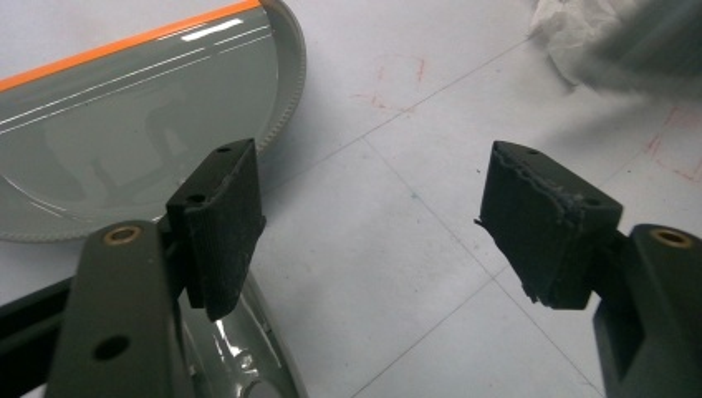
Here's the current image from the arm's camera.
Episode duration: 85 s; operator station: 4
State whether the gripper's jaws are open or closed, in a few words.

Open, with a wide gap

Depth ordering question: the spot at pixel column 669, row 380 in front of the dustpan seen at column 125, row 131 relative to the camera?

Yes

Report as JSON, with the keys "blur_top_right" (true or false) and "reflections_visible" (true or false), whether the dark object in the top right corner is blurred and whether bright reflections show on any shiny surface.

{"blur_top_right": true, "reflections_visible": true}

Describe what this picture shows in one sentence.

Two black gripper fingers reach over a pale surface marked with thin lines, with a shiny grey dustpan-like object with an orange edge on the left and a crumpled white material at the top right.

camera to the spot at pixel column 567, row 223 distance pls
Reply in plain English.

The spot at pixel column 567, row 223 sits about 77 mm away.

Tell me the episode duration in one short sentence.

The episode duration is 85 s.

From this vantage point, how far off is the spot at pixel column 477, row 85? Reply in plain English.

Estimated at 207 mm.

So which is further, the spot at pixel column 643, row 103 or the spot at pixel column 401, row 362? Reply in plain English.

The spot at pixel column 643, row 103 is further.

